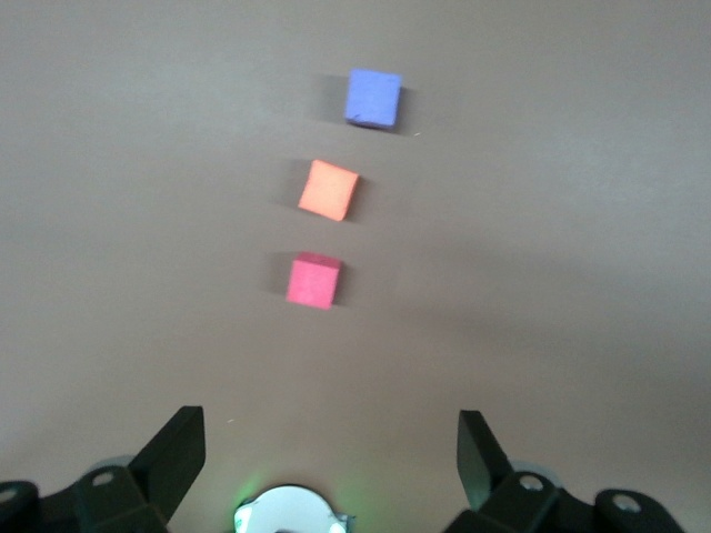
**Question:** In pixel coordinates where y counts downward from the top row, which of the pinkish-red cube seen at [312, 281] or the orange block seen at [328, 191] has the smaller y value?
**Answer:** the orange block

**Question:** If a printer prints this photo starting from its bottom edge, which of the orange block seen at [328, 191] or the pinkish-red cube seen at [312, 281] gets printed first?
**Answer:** the pinkish-red cube

